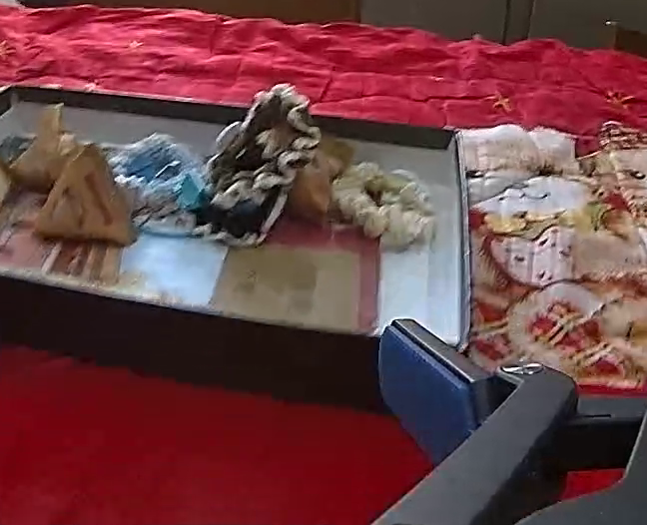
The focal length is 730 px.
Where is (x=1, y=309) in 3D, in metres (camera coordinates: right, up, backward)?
(-0.146, -0.025, -0.321)

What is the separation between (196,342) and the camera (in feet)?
1.01

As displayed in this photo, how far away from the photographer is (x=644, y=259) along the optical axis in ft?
1.40

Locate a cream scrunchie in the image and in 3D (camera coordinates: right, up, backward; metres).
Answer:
[387, 200], at (0.038, 0.036, -0.436)

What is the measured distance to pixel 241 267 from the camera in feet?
1.28

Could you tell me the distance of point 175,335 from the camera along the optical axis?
31.0 cm

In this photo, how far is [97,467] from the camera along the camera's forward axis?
278 millimetres

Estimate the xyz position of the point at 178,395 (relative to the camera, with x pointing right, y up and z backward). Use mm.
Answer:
(-61, -58, -315)

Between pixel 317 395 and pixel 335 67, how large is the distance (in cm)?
42.0

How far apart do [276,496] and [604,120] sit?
45.1 cm

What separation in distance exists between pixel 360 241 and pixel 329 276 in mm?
40

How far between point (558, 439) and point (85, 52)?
25.68 inches

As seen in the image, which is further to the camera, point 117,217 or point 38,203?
point 38,203

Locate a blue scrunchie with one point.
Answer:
(158,165)

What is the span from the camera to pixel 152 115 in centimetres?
49.0

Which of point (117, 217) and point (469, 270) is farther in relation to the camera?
point (117, 217)

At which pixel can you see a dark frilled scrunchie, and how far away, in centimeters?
(268, 160), 41.2 centimeters

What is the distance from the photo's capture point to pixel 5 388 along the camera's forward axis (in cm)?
30.6

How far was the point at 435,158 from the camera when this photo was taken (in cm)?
47.1

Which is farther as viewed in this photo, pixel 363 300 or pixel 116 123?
pixel 116 123
